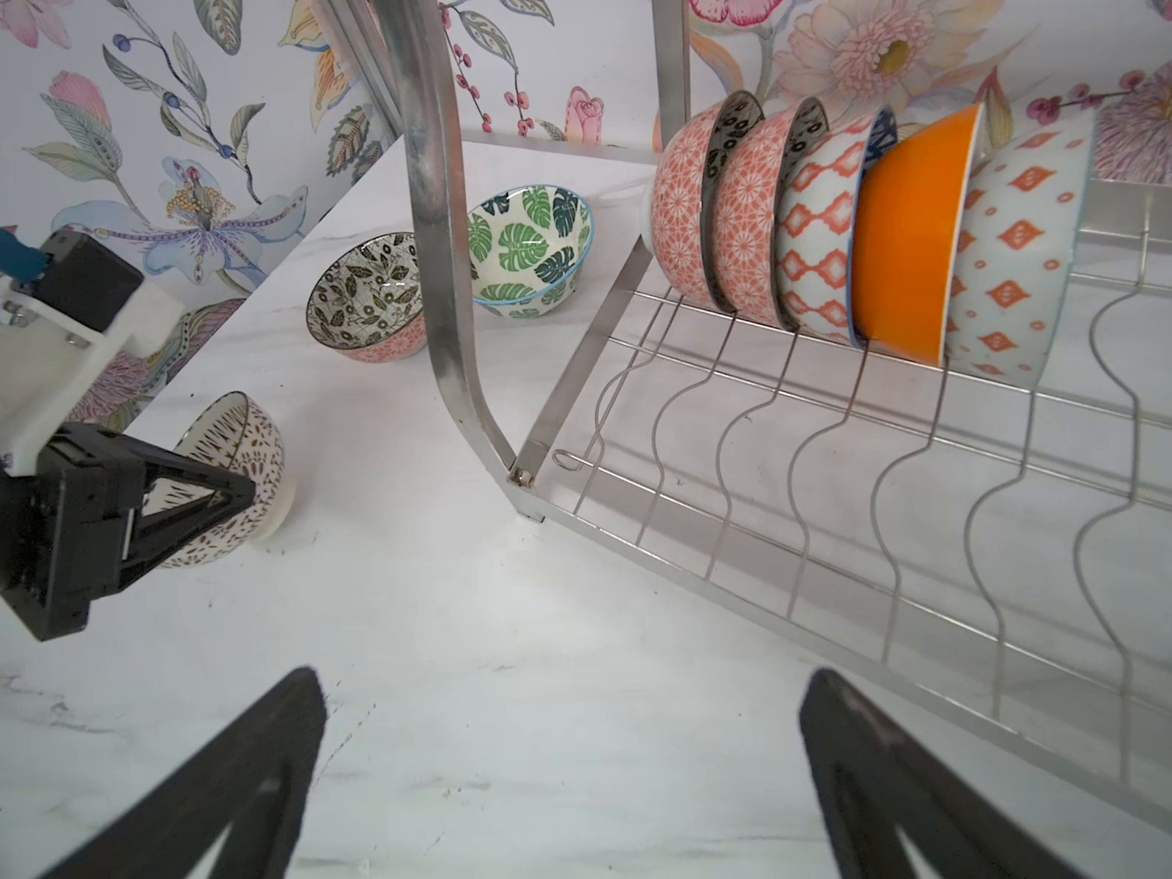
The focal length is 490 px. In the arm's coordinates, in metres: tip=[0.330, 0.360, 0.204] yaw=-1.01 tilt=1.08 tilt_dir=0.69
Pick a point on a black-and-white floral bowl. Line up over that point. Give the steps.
Black-and-white floral bowl: at (368, 305)
Spot straight below the gripper: (649, 752)
Gap right in the image ≈ -0.215 m
Gap up in the image ≈ 0.316 m
Image right, in the arm's axes = (cos(yaw), sin(yaw)) = (cos(-1.01), sin(-1.01)) = (0.532, -0.847)
Image up, in the arm's axes = (-sin(yaw), cos(yaw)) = (0.847, 0.532)
Move = gap right × image right + gap up × image up = -0.215 × (0.532, -0.847) + 0.316 × (0.847, 0.532) = (0.153, 0.350) m
Target = tip + move = (0.330, 0.360) + (0.153, 0.350) = (0.483, 0.710) m
Length of the move = √(0.153² + 0.350²) = 0.382 m
Lined up already (within 0.02 m)? 0.382 ≥ 0.02, so no
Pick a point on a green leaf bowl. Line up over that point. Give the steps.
Green leaf bowl: at (529, 247)
Spot straight below the gripper: (649, 752)
Gap right in the image ≈ -0.068 m
Gap up in the image ≈ 0.354 m
Image right, in the arm's axes = (cos(yaw), sin(yaw)) = (cos(-1.01), sin(-1.01)) = (0.532, -0.847)
Image up, in the arm's axes = (-sin(yaw), cos(yaw)) = (0.847, 0.532)
Move = gap right × image right + gap up × image up = -0.068 × (0.532, -0.847) + 0.354 × (0.847, 0.532) = (0.264, 0.246) m
Target = tip + move = (0.330, 0.360) + (0.264, 0.246) = (0.594, 0.606) m
Length of the move = √(0.264² + 0.246²) = 0.361 m
Lined up already (within 0.02 m)? 0.361 ≥ 0.02, so no
